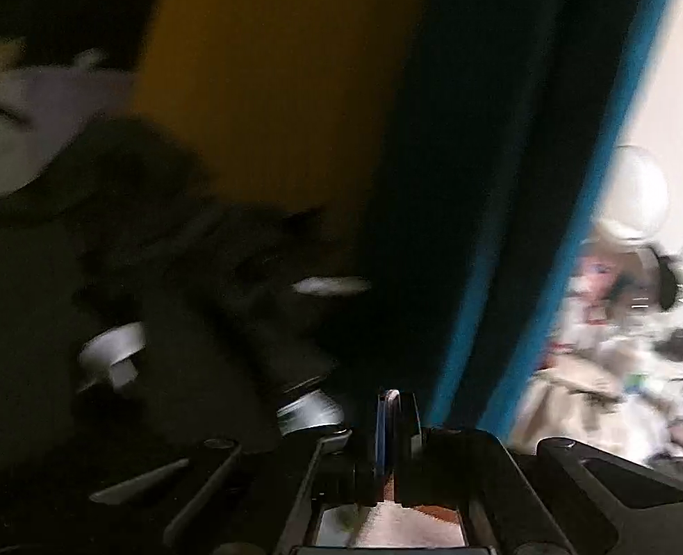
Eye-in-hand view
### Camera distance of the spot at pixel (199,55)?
17.2 in

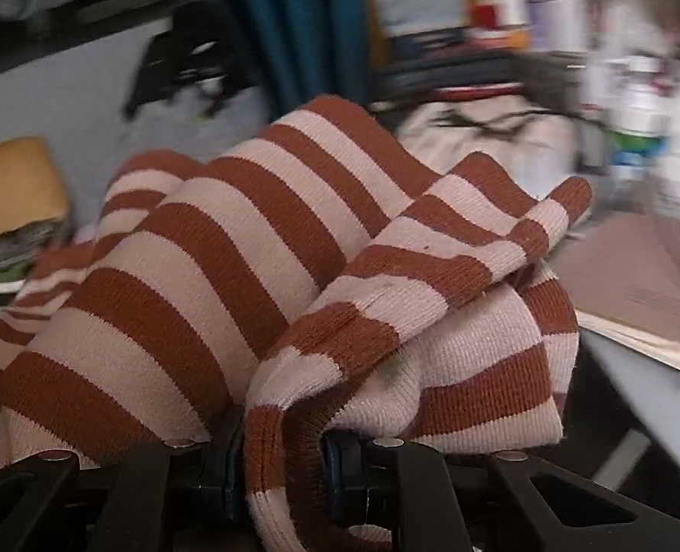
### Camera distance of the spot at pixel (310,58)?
34.4 in

